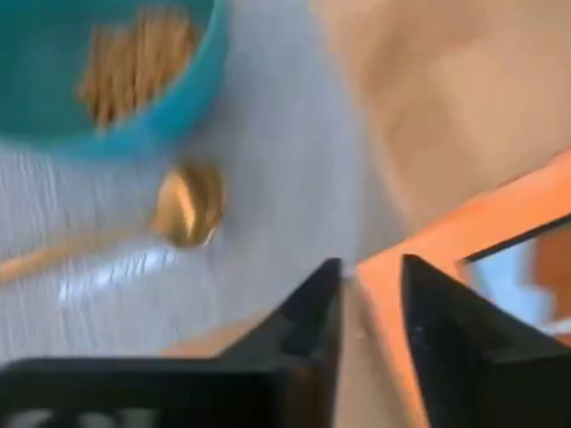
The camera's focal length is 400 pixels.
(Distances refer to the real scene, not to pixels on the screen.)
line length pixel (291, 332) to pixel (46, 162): 26.4 cm
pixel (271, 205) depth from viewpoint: 24.1 cm
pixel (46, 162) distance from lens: 27.5 cm
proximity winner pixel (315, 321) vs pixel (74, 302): Pixel (315, 321)
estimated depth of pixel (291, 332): 6.7 cm
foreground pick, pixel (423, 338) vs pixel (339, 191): Pixel (423, 338)
